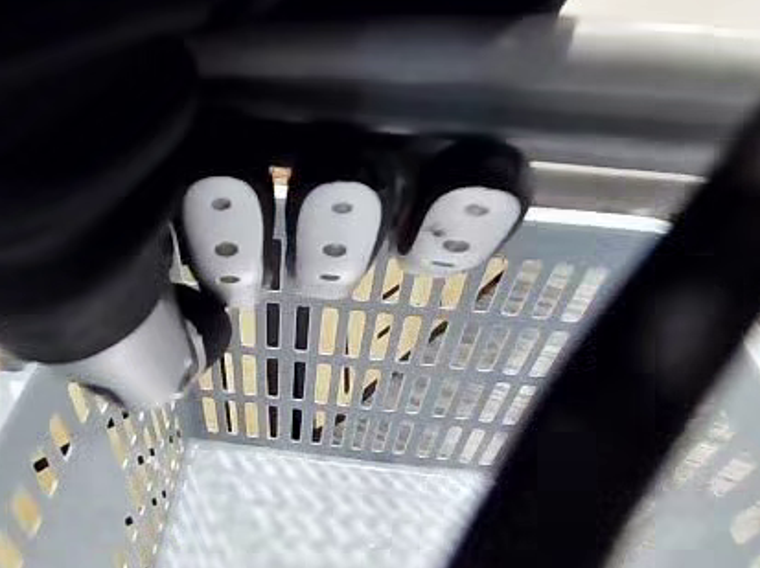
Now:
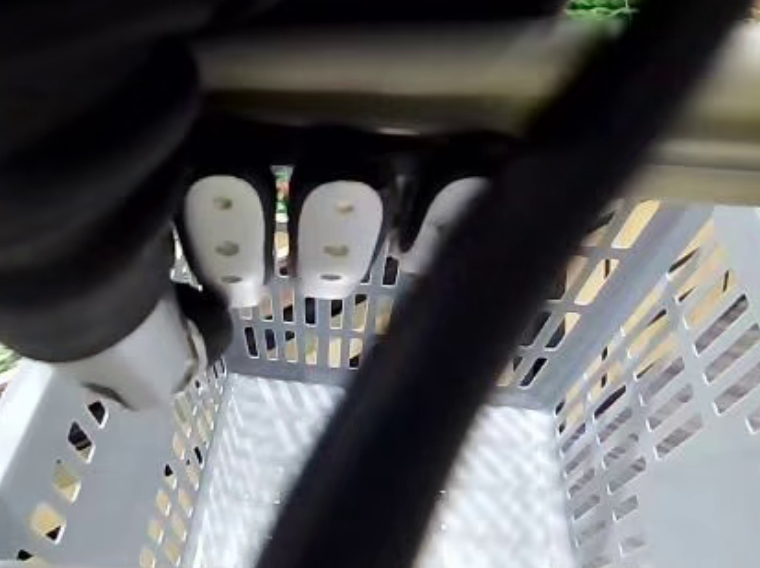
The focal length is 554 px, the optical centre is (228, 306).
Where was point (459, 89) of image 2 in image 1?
moved
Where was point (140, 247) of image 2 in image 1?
on the gripper
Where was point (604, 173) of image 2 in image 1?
moved
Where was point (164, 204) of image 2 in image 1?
on the gripper
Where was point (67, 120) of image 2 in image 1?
on the gripper
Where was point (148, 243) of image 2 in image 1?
on the gripper
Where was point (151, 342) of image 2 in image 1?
on the gripper
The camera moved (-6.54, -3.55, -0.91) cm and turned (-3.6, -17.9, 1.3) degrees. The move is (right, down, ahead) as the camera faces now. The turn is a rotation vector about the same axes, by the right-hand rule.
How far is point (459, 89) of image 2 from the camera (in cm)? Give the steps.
Match in image 1: it moved, so can't triangulate
Depth ≈ 7.0 cm
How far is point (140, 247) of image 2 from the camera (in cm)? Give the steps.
Match in image 1: it moves with the camera, so can't triangulate
Depth ≈ 7.1 cm
